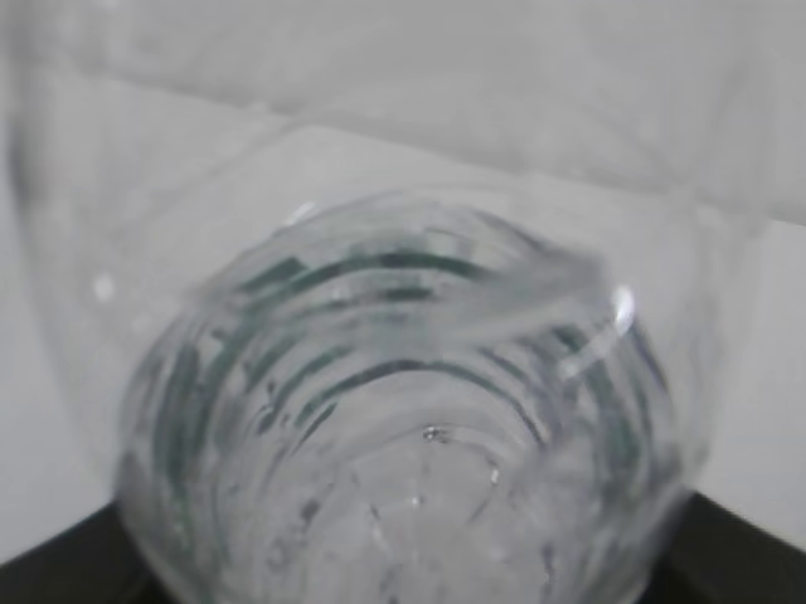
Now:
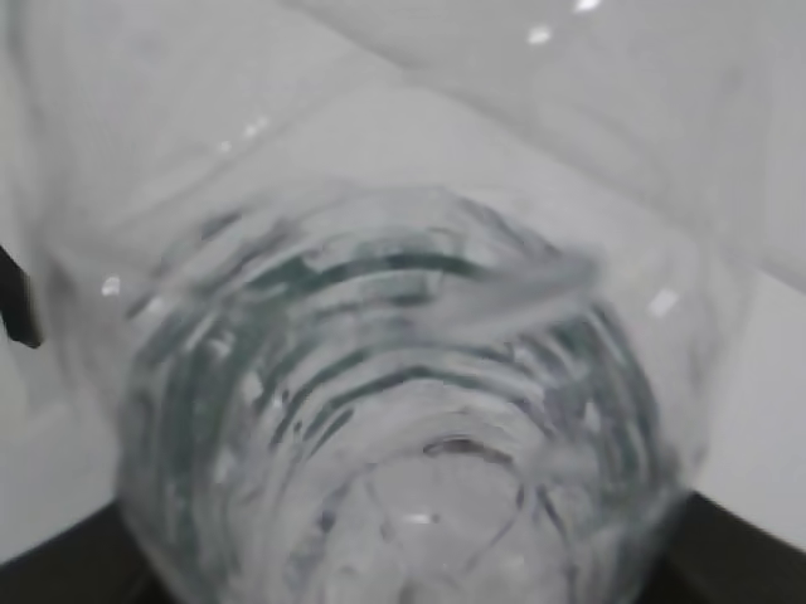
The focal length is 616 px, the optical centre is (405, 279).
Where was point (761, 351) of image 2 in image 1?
[658, 258]
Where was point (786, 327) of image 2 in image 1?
[676, 226]
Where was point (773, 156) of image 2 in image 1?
[601, 50]
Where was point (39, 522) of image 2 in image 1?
out of view
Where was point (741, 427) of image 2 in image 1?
[664, 344]
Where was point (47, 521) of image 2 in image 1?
out of view
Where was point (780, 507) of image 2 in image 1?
[736, 420]
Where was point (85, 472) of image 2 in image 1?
out of view
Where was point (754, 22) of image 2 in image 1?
out of view
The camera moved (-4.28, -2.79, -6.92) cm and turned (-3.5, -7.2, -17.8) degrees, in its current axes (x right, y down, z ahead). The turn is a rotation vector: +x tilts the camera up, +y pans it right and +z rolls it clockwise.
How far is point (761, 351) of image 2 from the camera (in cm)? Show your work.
Same point in image 1: (658, 258)
Lens distortion: small
With the camera's turn undone = (658, 258) rotated by (3.5, 7.2, 17.8) degrees = (753, 314)
Disparity in y = 314 - 351 = -37 px
Pixels from centre = 314 - 279 = 35 px
Depth = (focal length · move down - pixels from centre · move ahead) / disparity = (616 · (-2.79) - 35 · (-6.92)) / (-37) = (-1718.64 - (-242.2)) / (-37) = -1476.44 / (-37) = 39.9 cm
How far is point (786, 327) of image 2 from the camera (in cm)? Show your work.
Same point in image 1: (676, 226)
Lens distortion: small
With the camera's turn undone = (676, 226) rotated by (3.5, 7.2, 17.8) degrees = (784, 288)
Disparity in y = 288 - 327 = -39 px
Pixels from centre = 288 - 279 = 9 px
Depth = (focal length · move down - pixels from centre · move ahead) / disparity = (616 · (-2.79) - 9 · (-6.92)) / (-39) = (-1718.64 - (-62.28)) / (-39) = -1656.36 / (-39) = 42.5 cm
